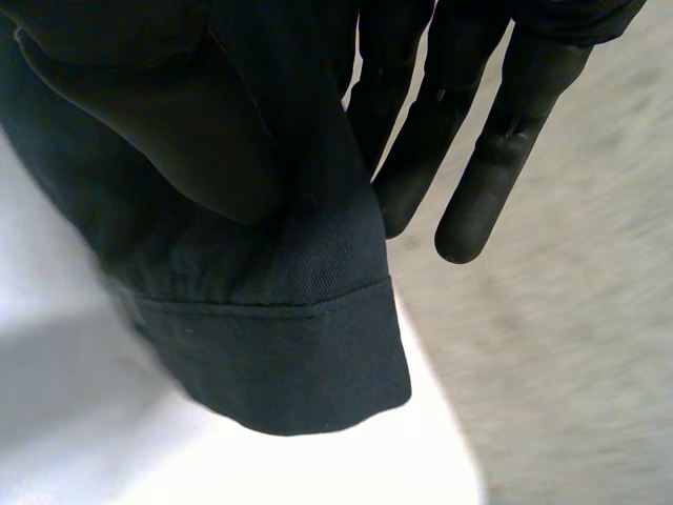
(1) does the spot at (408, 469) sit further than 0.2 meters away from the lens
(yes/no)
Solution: yes
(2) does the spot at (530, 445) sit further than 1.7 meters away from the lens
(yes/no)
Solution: no
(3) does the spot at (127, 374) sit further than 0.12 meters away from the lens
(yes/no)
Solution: yes
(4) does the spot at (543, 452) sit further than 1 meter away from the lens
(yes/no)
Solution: no
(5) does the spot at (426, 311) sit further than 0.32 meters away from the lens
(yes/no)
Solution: yes
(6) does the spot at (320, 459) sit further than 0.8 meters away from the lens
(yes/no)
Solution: no
